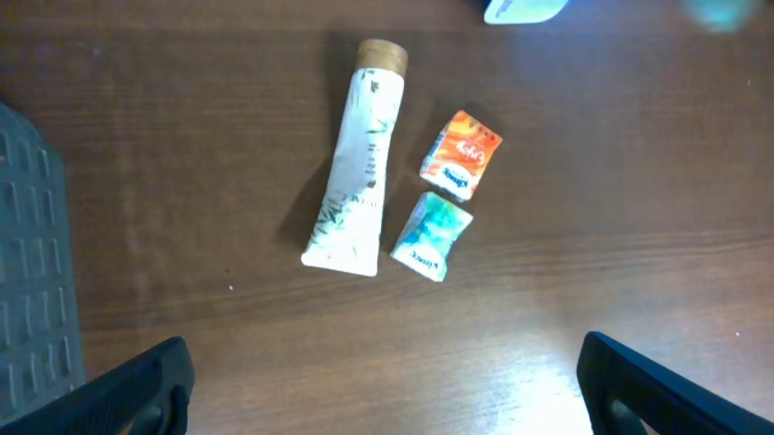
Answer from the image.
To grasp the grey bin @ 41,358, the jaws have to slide left.
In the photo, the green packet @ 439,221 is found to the right of the gripper.
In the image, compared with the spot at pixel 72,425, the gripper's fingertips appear higher.
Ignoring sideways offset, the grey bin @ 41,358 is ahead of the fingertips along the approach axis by 12.3 cm.
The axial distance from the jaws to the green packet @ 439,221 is 25.7 cm.
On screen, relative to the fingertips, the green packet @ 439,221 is higher.
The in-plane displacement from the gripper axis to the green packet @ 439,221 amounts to 4.8 cm right and 9.1 cm down.
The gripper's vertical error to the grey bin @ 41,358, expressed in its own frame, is 12.8 cm down.
